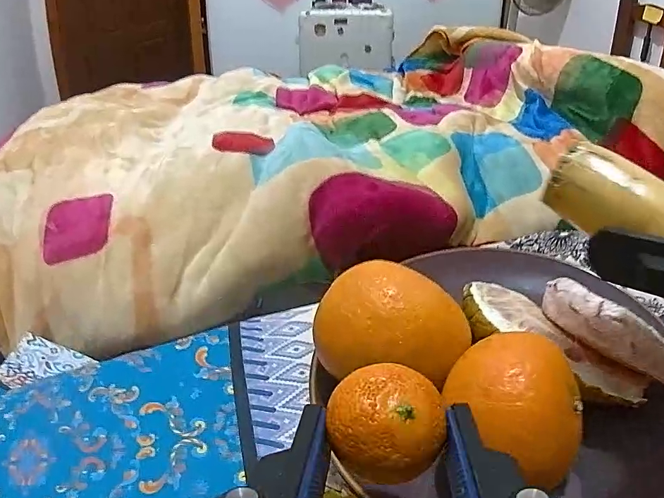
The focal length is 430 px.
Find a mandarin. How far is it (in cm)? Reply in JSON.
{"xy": [386, 422], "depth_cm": 10.2}
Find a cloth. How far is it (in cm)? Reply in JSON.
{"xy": [71, 453], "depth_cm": 16.9}
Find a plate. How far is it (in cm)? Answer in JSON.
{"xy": [635, 460], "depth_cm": 16.5}
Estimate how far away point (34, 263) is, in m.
0.36
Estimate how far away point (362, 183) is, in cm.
39.1
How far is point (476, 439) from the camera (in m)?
0.10
